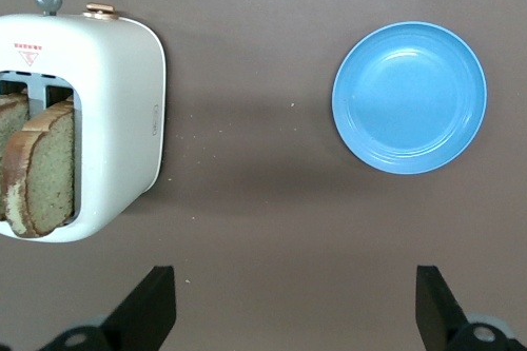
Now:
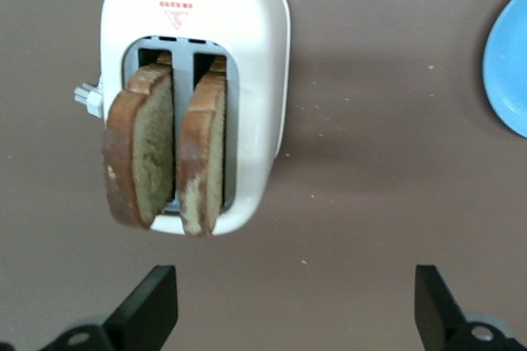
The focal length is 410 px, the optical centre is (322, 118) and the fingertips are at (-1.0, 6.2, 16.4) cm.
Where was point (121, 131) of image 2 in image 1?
out of view
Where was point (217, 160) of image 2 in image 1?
[60, 174]
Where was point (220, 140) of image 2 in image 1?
[66, 158]
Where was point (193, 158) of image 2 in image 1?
[14, 168]
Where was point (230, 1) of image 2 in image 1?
[73, 45]
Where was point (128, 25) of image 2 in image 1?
out of view
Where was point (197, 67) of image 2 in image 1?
[50, 97]
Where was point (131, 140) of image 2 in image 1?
out of view
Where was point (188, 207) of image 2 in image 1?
[11, 209]
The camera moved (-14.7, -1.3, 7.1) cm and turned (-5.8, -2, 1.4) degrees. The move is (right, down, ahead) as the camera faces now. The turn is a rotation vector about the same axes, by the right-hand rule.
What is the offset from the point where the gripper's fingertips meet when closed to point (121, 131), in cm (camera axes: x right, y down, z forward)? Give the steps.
Same point in image 1: out of view, so can't triangulate
Depth by eye: about 25.3 cm
Right of the camera = (x - centre x) * depth / focal length = (121 - 322) * 25.3 / 410 = -12.4 cm
Down from the camera = (y - centre y) * depth / focal length = (131 - 118) * 25.3 / 410 = 0.8 cm
Offset = (right, down, depth) - fingertips = (-12.4, 0.8, 25.3) - (-1.0, 6.2, 16.4) = (-11.4, -5.4, 8.9) cm
Between the fingers? no
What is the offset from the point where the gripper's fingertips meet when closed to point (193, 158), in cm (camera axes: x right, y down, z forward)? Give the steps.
Same point in image 1: (14, 168)
Lens distortion: small
Without the rotation = (14, 168) rotated by (5.8, 2, -1.4) degrees = (39, 133)
Disparity in x = 39 - 193 = -154 px
Pixels from centre = 39 - 322 = -283 px
Depth = (focal length * move right - pixels from centre * move ahead) / disparity = (410 * (-14.7) - (-283) * 7.1) / (-154) = (-6027 - (-2009.3)) / (-154) = -4017.7 / (-154) = 26.1 cm
Right of the camera = (x - centre x) * depth / focal length = (193 - 322) * 26.1 / 410 = -8.2 cm
Down from the camera = (y - centre y) * depth / focal length = (158 - 118) * 26.1 / 410 = 2.5 cm
Offset = (right, down, depth) - fingertips = (-8.2, 2.5, 26.1) - (-1.0, 6.2, 16.4) = (-7.2, -3.7, 9.7) cm
Between the fingers? no
